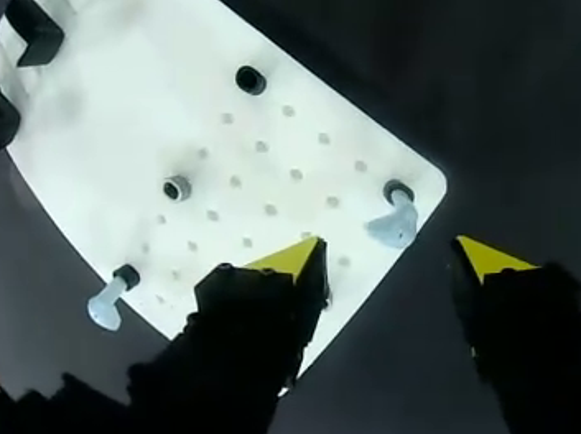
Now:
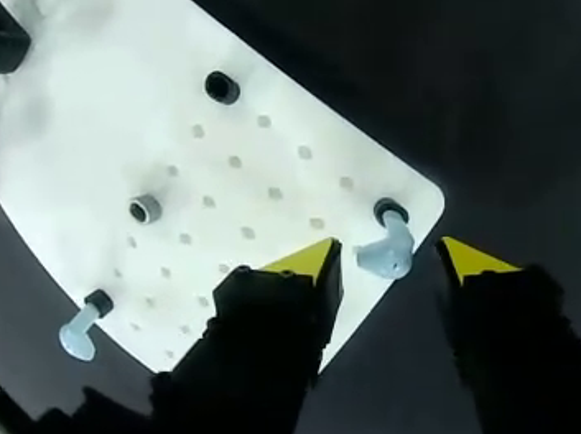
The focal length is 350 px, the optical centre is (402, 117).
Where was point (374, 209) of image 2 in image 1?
[384, 189]
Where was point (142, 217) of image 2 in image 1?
[174, 195]
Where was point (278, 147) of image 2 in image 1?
[300, 133]
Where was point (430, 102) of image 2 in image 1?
[437, 96]
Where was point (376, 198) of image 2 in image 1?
[386, 179]
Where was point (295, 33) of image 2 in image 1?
[316, 32]
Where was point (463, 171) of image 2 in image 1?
[467, 159]
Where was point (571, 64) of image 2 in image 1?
[569, 63]
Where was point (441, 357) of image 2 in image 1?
[443, 333]
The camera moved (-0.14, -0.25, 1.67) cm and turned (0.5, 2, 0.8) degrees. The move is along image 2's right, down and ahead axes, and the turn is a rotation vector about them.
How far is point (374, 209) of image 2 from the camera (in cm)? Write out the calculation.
Same point in image 1: (384, 189)
Lens distortion: small
Corrected for the turn = (384, 189) rotated by (-0.5, -2, -0.8) degrees = (373, 193)
Disparity in y = 193 - 209 = -16 px
Pixels from centre = 193 - 117 = 76 px
Depth = (focal length · move down - pixels from centre · move ahead) / disparity = (350 · (-0.25) - 76 · 1.67) / (-16) = (-87.5 - 126.92) / (-16) = -214.42 / (-16) = 13.4 cm
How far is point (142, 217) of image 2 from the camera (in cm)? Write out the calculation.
Same point in image 1: (174, 195)
Lens distortion: too large to triangulate
Depth by eye ≈ 10.2 cm
